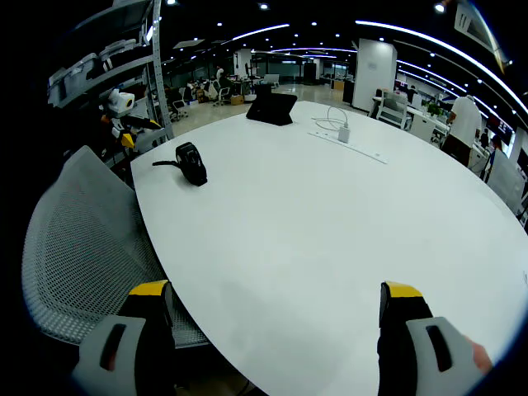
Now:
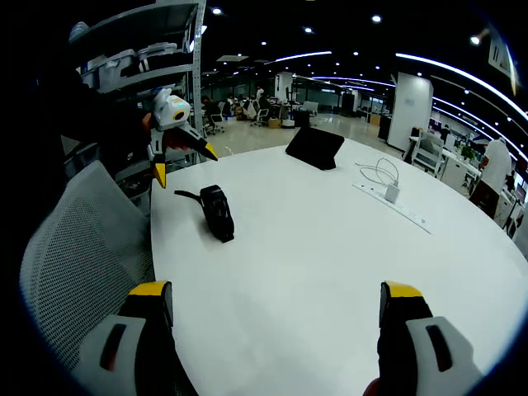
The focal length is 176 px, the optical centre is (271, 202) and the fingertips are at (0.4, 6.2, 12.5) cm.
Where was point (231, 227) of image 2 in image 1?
[204, 172]
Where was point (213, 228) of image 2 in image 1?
[189, 177]
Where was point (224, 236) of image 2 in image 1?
[199, 181]
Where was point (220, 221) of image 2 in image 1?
[195, 169]
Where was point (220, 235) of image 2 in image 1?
[196, 181]
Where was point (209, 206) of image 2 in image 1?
[184, 158]
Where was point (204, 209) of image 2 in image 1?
[180, 166]
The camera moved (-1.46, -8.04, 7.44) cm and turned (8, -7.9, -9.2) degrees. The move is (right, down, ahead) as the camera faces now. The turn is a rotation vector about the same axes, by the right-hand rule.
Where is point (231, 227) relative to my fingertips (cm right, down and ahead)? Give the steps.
Same point in image 1: (204, 172)
Lens distortion: too large to triangulate
Estimated depth ~ 32.4 cm
Right of the camera = (x - centre x) * depth / focal length = (231 - 271) * 32.4 / 176 = -7.4 cm
Down from the camera = (y - centre y) * depth / focal length = (227 - 202) * 32.4 / 176 = 4.6 cm
From the fingertips = (right, down, depth) - fingertips = (-7.4, 4.6, 32.4) - (0.4, 6.2, 12.5) = (-7.8, -1.6, 19.9) cm
Between the fingers? no
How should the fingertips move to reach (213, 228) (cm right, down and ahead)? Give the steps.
Same point in image 1: (189, 177)
Lens distortion: too large to triangulate
Estimated depth ~ 31.8 cm
Right of the camera ~ -11.0 cm
Down from the camera ~ 4.8 cm
From the fingertips = (right, down, depth) - fingertips = (-11.0, 4.8, 31.8) - (0.4, 6.2, 12.5) = (-11.4, -1.4, 19.3) cm
Between the fingers? no
